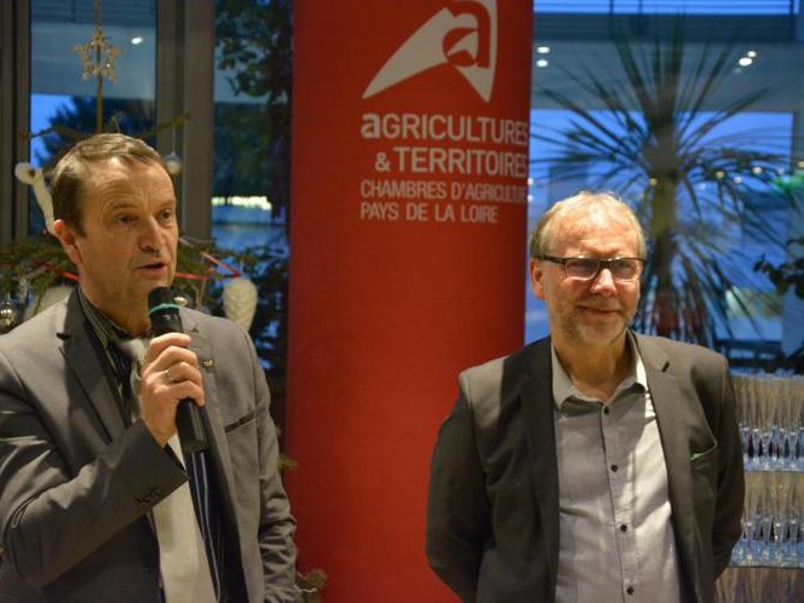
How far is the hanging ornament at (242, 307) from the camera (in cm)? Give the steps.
Edge pixels: (247, 277), (240, 327)
Physical span ≈ 17.6 cm
Apparent span = √((247 - 240)² + (327 - 277)²) = 50 px
Focal length ≈ 1190 px
Depth = focal length × physical span / apparent span = 1190 × 17.6 / 50 = 418.9 cm
